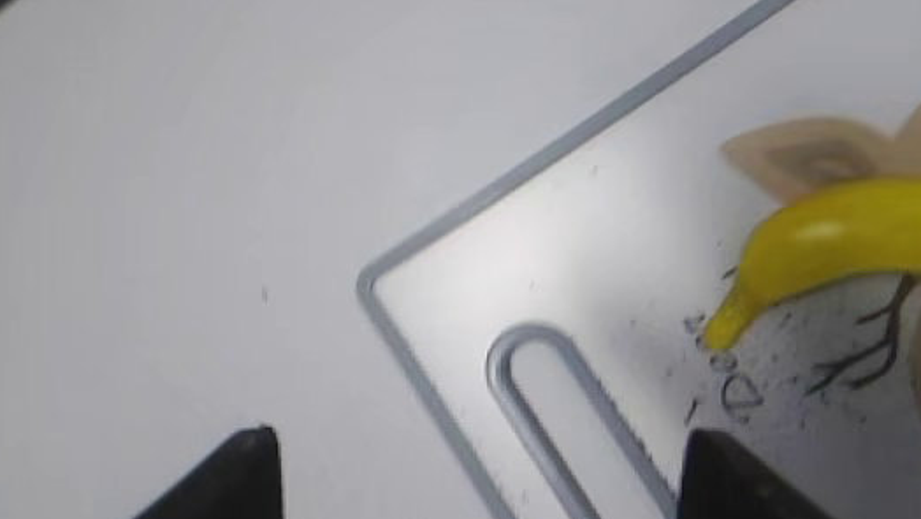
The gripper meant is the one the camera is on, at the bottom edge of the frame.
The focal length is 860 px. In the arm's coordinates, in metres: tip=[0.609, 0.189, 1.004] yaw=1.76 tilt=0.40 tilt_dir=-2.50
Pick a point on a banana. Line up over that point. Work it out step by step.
Banana: at (874, 226)
Going straight down, the gripper lands at: (573, 348)
Offset right in the picture ≈ 0.103 m
Offset up in the picture ≈ 0.049 m
Picture right, in the arm's axes = (cos(yaw), sin(yaw)) = (cos(1.76), sin(1.76)) = (-0.188, 0.982)
Picture up, in the arm's axes = (-sin(yaw), cos(yaw)) = (-0.982, -0.188)
Move = offset right * picture right + offset up * picture up = 0.103 * (-0.188, 0.982) + 0.049 * (-0.982, -0.188) = (-0.067, 0.092) m
New position = tip + move = (0.609, 0.189) + (-0.067, 0.092) = (0.542, 0.281) m
Distance to move = sqrt((-0.067)^2 + 0.092^2) = 0.114 m
Lined up already (within 0.02 m)? 0.114 >= 0.02, so no
